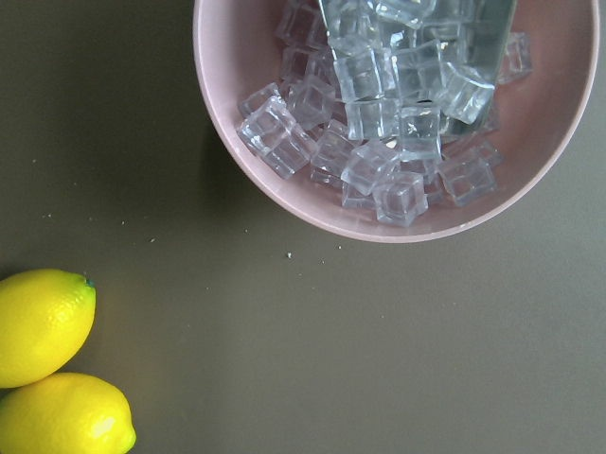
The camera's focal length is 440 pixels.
1. What's the depth of point x=454, y=249 in this frame?
(A) 0.327 m
(B) 0.519 m
A
2. point x=278, y=301 further than 0.2 m from cam
(A) No
(B) Yes
B
3. Find the distance between point x=267, y=170 and the camera.
(A) 0.148 m
(B) 0.393 m
(C) 0.241 m
C
